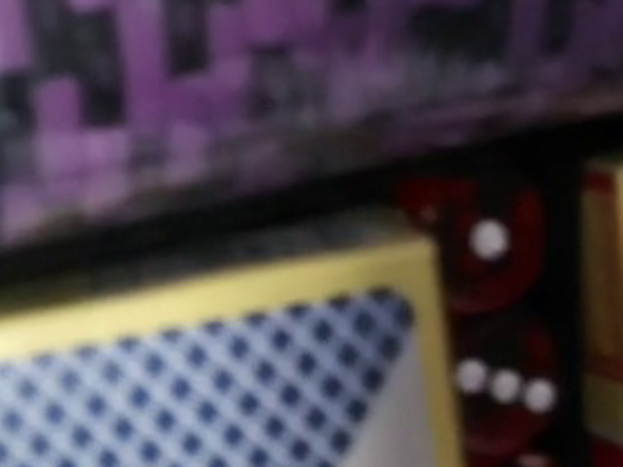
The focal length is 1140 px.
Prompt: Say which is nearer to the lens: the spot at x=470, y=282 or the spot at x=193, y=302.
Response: the spot at x=193, y=302

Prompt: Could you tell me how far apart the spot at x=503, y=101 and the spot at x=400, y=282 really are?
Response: 1.9 centimetres

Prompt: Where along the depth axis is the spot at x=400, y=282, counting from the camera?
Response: 10.1 centimetres

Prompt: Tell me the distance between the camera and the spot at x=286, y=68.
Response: 9.1 centimetres

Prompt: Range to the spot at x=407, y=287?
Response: 10.2 centimetres

